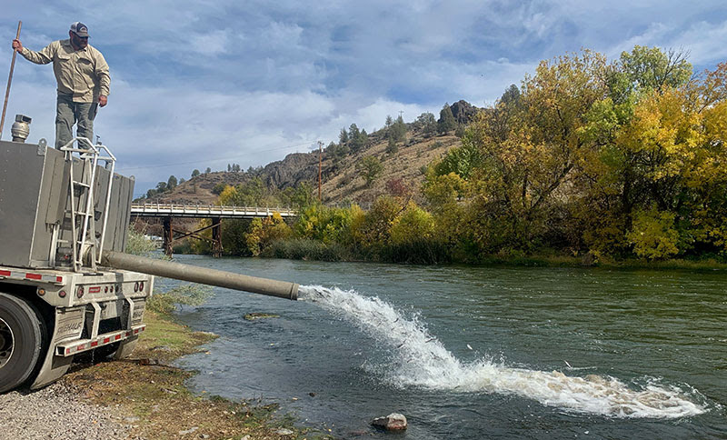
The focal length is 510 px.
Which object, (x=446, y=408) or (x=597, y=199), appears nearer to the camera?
(x=446, y=408)

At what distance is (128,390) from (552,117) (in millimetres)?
38353

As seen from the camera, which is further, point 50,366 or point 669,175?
point 669,175

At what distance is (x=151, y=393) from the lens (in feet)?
21.9

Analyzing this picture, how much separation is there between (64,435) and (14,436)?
1.42 feet

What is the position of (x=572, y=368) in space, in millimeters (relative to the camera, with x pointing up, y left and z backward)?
(-2583, -3642, -8914)

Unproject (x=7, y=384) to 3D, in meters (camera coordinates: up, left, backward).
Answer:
(-1.93, 4.18, -6.02)

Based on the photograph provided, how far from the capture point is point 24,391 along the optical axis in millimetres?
6234

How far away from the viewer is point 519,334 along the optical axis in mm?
11906

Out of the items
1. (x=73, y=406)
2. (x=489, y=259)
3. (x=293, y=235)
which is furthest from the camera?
(x=293, y=235)

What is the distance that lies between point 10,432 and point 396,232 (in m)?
41.4

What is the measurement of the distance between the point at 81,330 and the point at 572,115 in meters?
38.6

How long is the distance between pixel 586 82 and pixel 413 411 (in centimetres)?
3775

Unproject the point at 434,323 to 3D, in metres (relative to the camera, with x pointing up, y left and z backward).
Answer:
(-2.70, -1.87, -13.41)

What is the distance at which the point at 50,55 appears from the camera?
804cm

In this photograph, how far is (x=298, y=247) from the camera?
175ft

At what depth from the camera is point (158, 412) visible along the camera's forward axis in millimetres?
5910

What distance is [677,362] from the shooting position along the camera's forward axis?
30.3 ft

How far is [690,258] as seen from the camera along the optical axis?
3170 cm

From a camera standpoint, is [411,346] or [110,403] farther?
[411,346]

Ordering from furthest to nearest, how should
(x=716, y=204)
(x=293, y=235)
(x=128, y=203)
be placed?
(x=293, y=235), (x=716, y=204), (x=128, y=203)

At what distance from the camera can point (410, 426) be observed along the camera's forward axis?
6.17 meters

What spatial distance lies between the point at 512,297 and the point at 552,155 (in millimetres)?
23001
